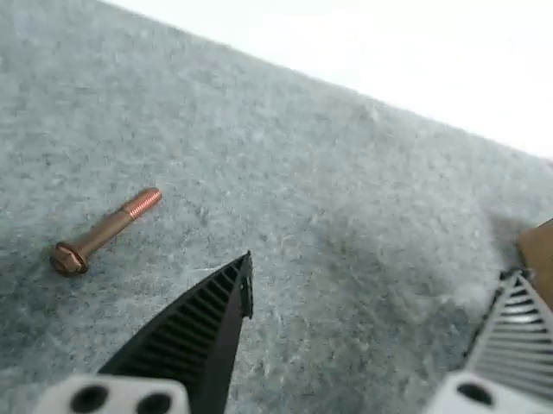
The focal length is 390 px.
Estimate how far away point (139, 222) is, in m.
0.238
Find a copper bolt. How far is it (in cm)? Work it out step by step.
Location: (104, 231)
Edges: (55, 267), (155, 204)
Apparent size = sqrt((155 - 55)^2 + (267 - 204)^2) = 118 px
Real size ≈ 6.7 cm
Depth = focal length * real size / apparent size = 390 * 6.7 / 118 = 22.1 cm
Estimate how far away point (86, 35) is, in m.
0.319
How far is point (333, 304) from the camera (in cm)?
25.5
